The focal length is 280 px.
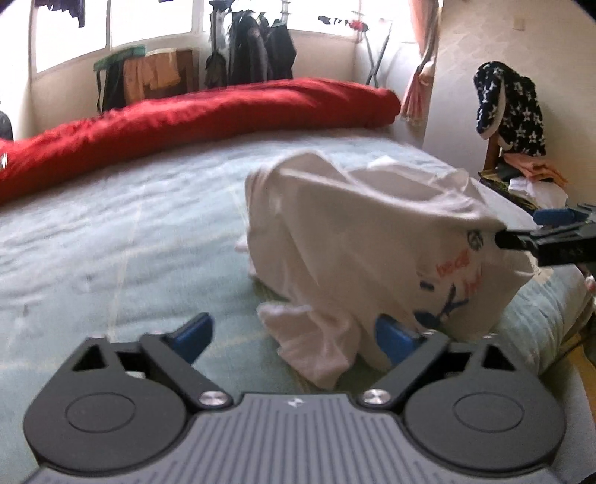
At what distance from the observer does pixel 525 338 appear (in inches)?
8.61

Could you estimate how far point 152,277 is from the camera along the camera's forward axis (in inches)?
10.60

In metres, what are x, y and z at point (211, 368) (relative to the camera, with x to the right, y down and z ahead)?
(-0.065, 0.091, 0.196)

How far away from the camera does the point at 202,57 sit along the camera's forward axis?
5.399 feet

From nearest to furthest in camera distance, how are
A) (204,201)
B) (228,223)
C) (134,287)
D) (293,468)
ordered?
(293,468), (134,287), (228,223), (204,201)

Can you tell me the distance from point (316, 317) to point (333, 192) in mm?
81

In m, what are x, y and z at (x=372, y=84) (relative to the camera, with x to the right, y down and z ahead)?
(0.698, -1.506, 2.114)

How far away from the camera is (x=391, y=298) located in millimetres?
162

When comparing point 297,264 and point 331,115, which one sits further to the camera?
point 331,115

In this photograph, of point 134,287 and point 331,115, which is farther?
point 331,115

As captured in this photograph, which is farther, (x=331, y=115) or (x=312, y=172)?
(x=331, y=115)

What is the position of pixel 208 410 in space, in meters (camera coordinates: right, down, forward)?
(-0.020, 0.037, 0.055)

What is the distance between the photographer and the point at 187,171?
0.51 m

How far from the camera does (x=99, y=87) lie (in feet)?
4.13

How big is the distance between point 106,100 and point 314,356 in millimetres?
1934

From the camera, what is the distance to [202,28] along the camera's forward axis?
1.64 meters

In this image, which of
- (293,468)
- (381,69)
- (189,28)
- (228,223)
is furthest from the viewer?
(381,69)

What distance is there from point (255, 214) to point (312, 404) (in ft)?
0.52

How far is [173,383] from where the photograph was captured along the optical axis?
6.4cm

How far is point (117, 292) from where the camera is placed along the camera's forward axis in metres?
0.25

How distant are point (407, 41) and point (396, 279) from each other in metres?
2.35

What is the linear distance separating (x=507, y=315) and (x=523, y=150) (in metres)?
1.17

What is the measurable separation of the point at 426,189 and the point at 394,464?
0.622ft
